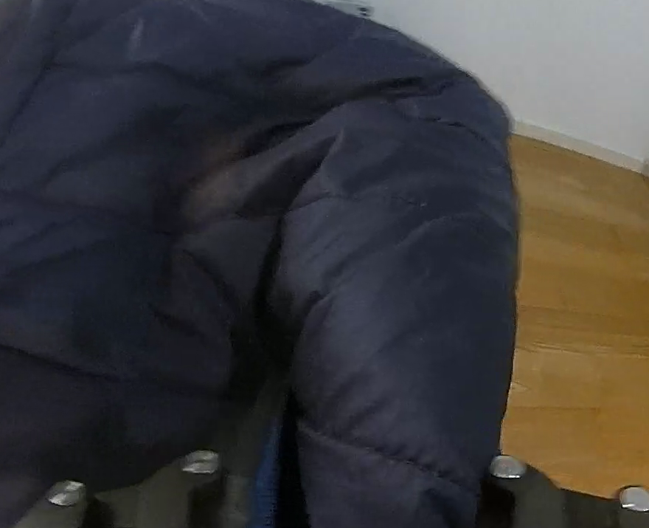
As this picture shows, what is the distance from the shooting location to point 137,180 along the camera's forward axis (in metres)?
0.13

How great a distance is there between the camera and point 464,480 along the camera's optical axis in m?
0.07

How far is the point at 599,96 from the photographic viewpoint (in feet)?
4.19

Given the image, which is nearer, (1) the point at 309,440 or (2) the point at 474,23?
(1) the point at 309,440

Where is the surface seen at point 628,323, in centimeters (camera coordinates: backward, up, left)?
(-90.1, -14.4, -71.5)

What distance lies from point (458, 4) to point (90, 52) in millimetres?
1245

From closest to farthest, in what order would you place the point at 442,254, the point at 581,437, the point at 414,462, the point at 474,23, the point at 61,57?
the point at 414,462
the point at 442,254
the point at 61,57
the point at 581,437
the point at 474,23

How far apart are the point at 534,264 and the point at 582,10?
0.83 meters

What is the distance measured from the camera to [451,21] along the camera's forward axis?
1135 mm

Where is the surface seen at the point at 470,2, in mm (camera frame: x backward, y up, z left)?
(-1089, 737, -401)

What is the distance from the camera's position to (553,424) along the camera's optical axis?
704mm

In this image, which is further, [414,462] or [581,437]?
[581,437]

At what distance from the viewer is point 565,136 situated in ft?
4.58

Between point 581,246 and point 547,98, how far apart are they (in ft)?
1.82

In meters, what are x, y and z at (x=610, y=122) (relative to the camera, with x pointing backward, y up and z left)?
(-1.352, 0.507, -1.019)

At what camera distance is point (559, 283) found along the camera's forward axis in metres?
0.95

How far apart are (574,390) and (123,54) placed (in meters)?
0.89

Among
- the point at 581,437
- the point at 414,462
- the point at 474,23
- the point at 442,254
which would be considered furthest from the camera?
the point at 474,23

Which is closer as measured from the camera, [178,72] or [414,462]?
[414,462]

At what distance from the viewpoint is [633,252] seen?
1.09 meters

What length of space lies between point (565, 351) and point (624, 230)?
591 mm

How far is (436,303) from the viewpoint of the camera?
0.330 feet

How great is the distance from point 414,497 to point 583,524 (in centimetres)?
3.2
